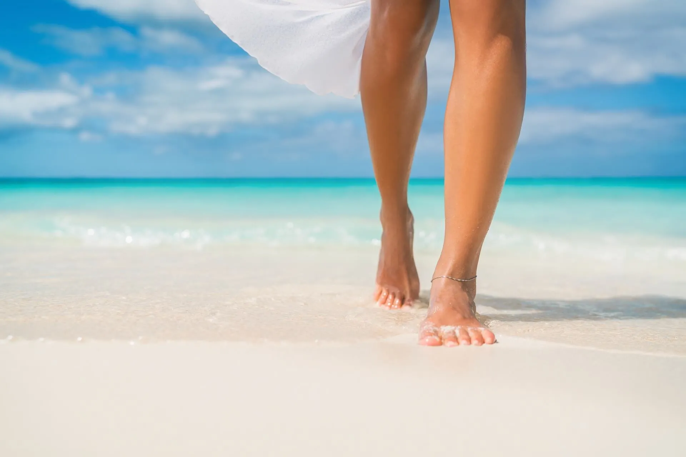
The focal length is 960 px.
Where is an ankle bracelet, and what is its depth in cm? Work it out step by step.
Location: (454, 278)
Endpoints: (431, 278), (475, 279)
Apparent size = √((475 − 431)² + (279 − 278)²) = 44 px
Actual size ≈ 6.8 cm
Distance = focal length × actual size / apparent size = 960 × 6.8 / 44 = 148.4 cm
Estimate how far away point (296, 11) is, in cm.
192.0
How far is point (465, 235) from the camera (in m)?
1.493
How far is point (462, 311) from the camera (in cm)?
148.9
